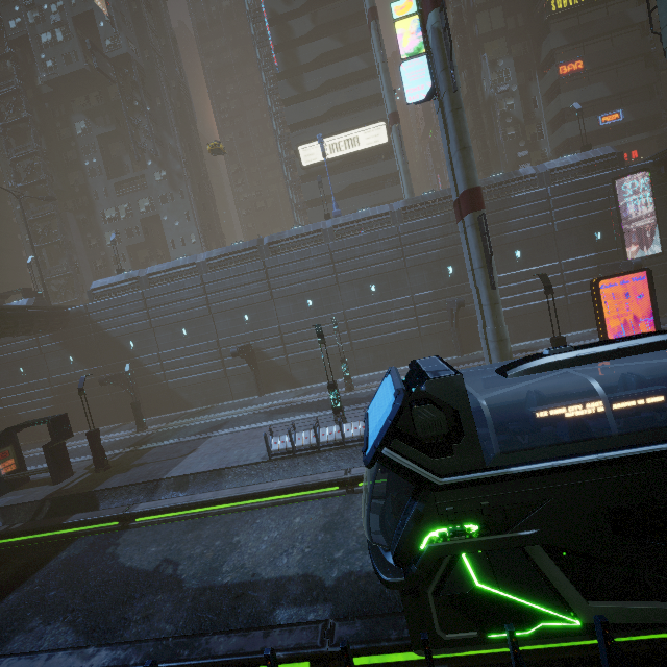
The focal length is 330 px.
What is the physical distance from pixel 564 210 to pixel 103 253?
54.0 m

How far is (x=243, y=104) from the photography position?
66.6 metres

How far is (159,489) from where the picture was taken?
1619cm

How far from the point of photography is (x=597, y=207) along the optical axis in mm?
26328

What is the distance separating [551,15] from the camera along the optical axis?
3356 cm

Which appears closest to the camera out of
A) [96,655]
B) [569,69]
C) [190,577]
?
[96,655]

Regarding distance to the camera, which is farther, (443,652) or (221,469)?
(221,469)

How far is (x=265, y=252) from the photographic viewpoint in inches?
1178

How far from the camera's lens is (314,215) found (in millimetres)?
40156

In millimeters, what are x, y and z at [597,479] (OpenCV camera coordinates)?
(3880, 2151, 4898)

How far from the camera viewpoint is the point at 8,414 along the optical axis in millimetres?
33938

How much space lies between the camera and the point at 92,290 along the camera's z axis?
106 ft

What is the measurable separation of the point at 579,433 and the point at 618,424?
1964 mm

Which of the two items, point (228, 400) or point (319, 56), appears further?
point (319, 56)

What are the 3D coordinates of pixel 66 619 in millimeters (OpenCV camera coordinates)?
(-8028, 8592, 10016)

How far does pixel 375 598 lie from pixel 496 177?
99.3ft

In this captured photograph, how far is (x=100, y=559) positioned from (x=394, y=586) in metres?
13.0

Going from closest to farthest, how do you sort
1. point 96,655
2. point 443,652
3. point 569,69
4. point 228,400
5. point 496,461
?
point 496,461
point 443,652
point 96,655
point 228,400
point 569,69

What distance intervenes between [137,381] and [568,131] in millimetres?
50312

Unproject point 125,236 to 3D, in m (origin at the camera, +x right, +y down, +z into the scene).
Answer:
(-28.52, -13.37, 45.75)

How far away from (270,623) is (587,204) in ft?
109

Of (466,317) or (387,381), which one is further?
(466,317)

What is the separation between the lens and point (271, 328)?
3008cm
